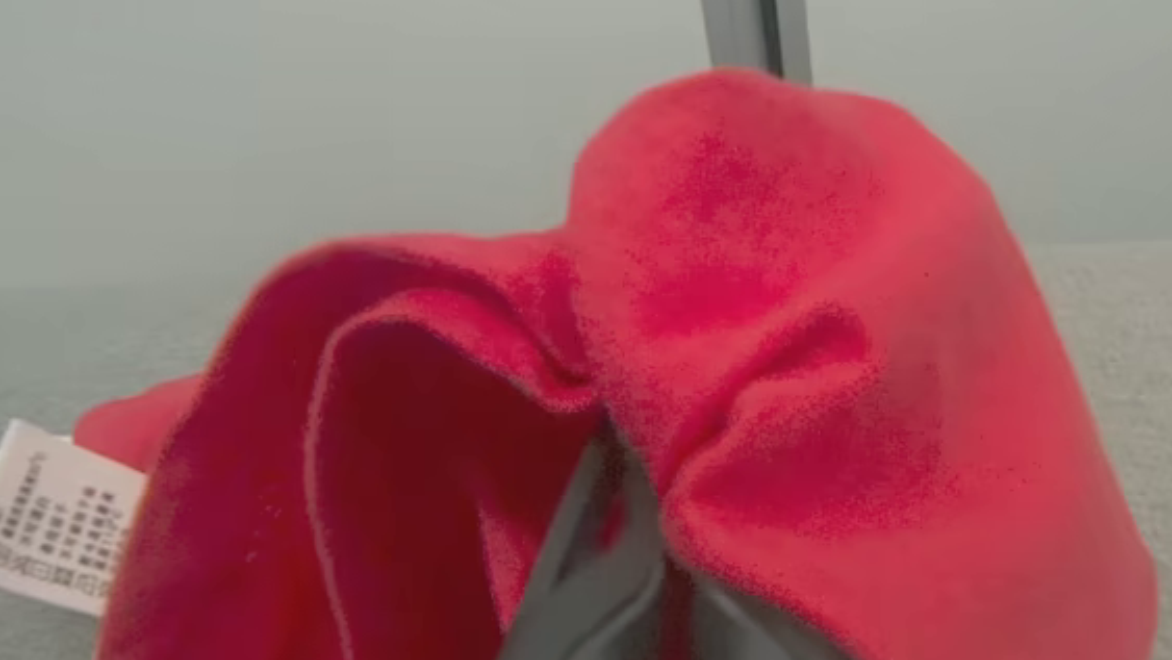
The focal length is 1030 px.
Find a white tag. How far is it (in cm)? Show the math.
Pixel: (61, 498)
Edges: (23, 593), (73, 443)
Apparent size = sqrt((73 - 23)^2 + (593 - 443)^2) = 158 px
Real size: about 3.4 cm
Depth = focal length * real size / apparent size = 1030 * 3.4 / 158 = 22.2 cm
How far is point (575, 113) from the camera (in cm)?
72.8
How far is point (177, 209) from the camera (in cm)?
86.6
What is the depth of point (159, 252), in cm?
89.8
